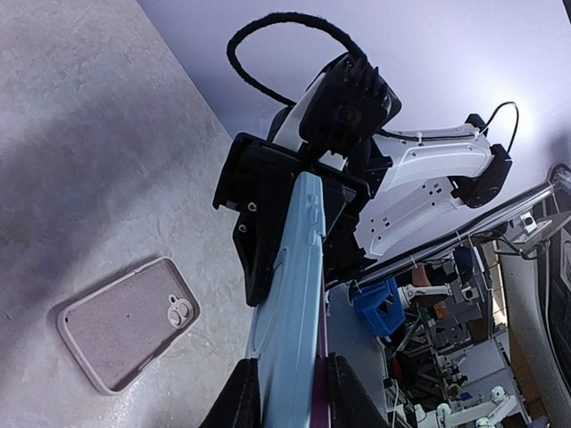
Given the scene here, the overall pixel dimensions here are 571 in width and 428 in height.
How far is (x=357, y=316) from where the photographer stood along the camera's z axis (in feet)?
2.78

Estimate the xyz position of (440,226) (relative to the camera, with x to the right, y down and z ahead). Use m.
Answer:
(0.417, 0.031, 0.787)

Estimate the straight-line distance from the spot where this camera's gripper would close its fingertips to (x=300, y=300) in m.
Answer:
0.02

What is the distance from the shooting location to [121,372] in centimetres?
20.2

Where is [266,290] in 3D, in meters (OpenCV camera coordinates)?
(-0.010, 0.038, 0.156)

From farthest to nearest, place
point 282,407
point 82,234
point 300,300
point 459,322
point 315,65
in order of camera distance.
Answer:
point 459,322 > point 315,65 > point 82,234 > point 300,300 > point 282,407

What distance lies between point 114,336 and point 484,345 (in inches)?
156.80

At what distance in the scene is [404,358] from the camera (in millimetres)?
3343

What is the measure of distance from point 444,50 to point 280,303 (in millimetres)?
694

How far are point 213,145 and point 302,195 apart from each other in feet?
1.39

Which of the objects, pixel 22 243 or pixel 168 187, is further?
pixel 168 187

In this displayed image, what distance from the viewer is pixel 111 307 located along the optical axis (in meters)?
0.23

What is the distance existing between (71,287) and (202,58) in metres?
0.56

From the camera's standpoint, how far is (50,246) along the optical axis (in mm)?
198

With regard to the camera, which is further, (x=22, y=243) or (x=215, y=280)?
(x=215, y=280)

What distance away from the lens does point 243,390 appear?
0.07m

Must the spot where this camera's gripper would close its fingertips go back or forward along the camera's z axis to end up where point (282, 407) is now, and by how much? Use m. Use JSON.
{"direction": "back", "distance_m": 0.027}

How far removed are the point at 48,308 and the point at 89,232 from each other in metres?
0.08

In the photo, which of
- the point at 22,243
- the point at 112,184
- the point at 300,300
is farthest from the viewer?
the point at 112,184

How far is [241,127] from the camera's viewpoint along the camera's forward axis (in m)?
0.68

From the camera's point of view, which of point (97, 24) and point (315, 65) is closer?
point (97, 24)

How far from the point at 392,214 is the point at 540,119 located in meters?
0.53

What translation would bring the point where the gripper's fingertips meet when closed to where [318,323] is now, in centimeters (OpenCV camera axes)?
(1.0, -1.4, 0.7)

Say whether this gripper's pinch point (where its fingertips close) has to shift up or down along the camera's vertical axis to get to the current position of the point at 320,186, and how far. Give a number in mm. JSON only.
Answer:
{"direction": "up", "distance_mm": 66}

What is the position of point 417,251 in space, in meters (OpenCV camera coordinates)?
(0.365, 0.101, 0.822)

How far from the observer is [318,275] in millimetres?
116

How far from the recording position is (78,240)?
226 millimetres
